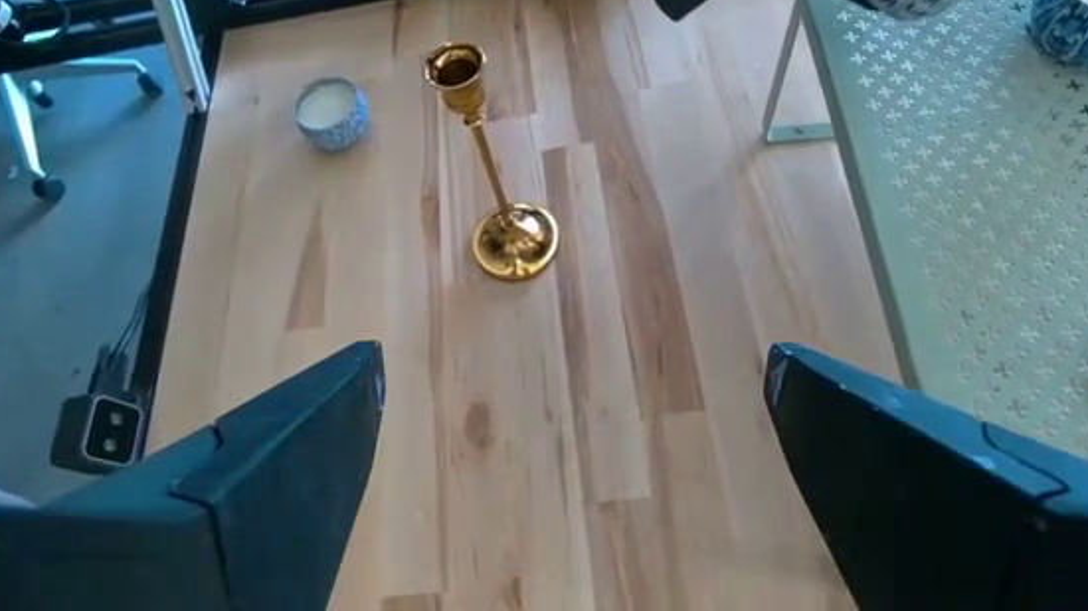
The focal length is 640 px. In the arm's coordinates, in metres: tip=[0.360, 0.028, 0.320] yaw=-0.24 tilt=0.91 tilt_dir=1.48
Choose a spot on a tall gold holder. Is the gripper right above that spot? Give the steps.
Tall gold holder: pixel (517, 232)
Going straight down, the gripper lands at: (647, 559)
Offset right in the image ≈ -0.075 m
Offset up in the image ≈ 0.226 m
Image right, in the arm's axes = (cos(yaw), sin(yaw)) = (cos(-0.24), sin(-0.24)) = (0.971, -0.238)
Image up, in the arm's axes = (-sin(yaw), cos(yaw)) = (0.238, 0.971)
Move = offset right × image right + offset up × image up = -0.075 × (0.971, -0.238) + 0.226 × (0.238, 0.971) = (-0.019, 0.237) m
New position = tip + move = (0.360, 0.028) + (-0.019, 0.237) = (0.341, 0.265) m
Distance to move = √((-0.019)² + 0.237²) = 0.238 m
Lined up (within 0.02 m)? 0.238 ≥ 0.02, so no
